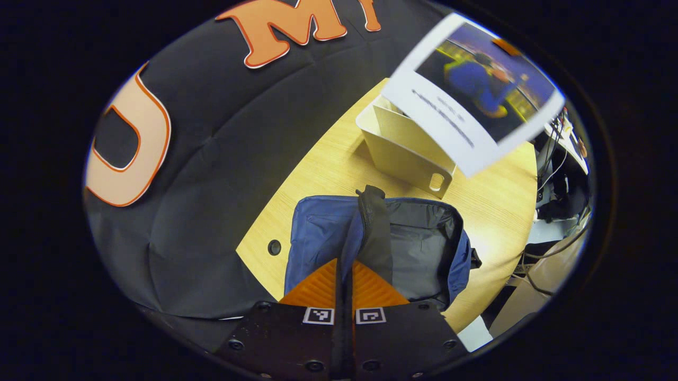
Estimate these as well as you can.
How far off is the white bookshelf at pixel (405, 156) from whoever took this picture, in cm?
approximately 32.5 cm
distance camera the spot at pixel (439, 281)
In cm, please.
approximately 29.0 cm
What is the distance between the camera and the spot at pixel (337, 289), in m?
approximately 0.091 m
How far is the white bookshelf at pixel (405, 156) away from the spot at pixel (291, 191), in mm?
approximately 388 mm
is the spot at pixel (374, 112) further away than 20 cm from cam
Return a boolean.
true
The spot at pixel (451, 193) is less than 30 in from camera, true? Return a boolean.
true
